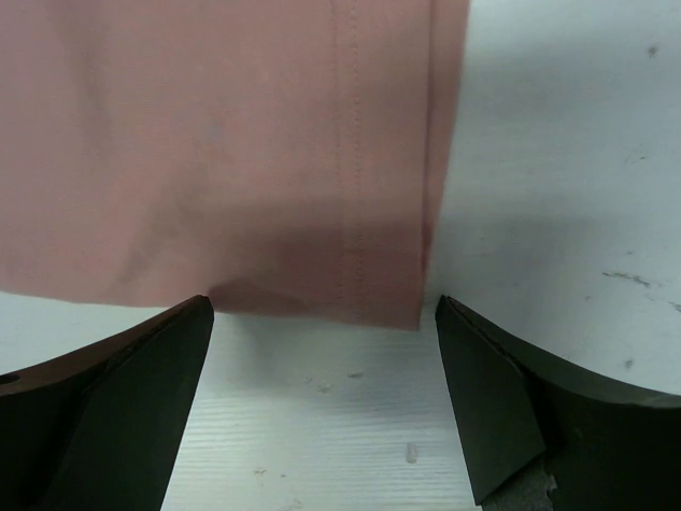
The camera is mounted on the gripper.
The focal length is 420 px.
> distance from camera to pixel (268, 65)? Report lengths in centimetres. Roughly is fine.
12 cm
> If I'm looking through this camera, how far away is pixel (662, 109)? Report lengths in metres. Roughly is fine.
0.11 m
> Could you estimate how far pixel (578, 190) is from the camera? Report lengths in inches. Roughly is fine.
5 in
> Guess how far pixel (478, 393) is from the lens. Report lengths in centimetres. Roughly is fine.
11 cm
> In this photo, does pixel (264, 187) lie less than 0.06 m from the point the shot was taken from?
Nope
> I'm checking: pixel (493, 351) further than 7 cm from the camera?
Yep
